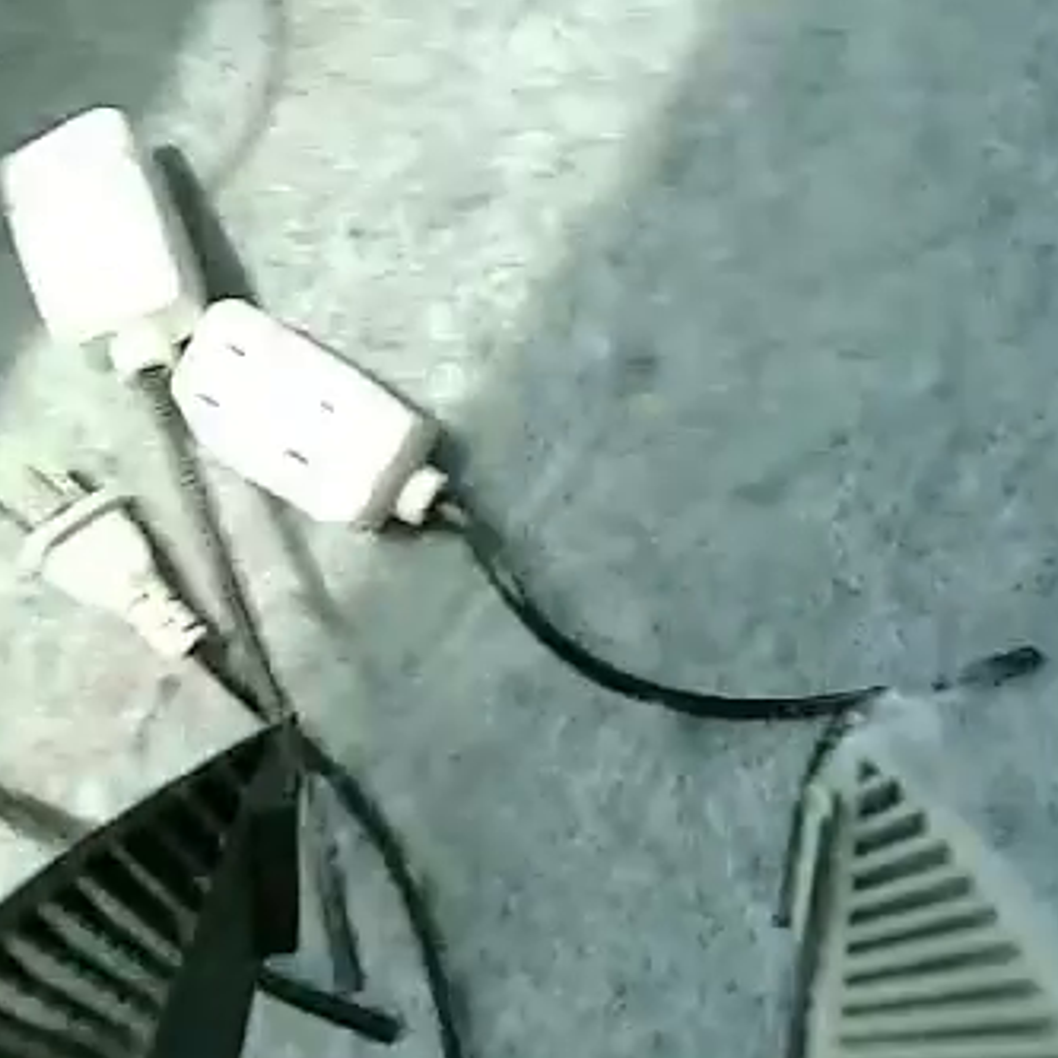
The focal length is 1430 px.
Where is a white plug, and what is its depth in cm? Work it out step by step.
Pixel: (290, 414)
Edges: (189, 351), (430, 504)
Size in the image = √((430 - 189)² + (504 - 351)²) = 285 px
True size ≈ 5.7 cm
Depth = focal length · true size / size in the image = 1430 · 5.7 / 285 = 28.6 cm
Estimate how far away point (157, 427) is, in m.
0.30
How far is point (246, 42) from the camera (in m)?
0.30
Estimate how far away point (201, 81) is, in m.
0.30
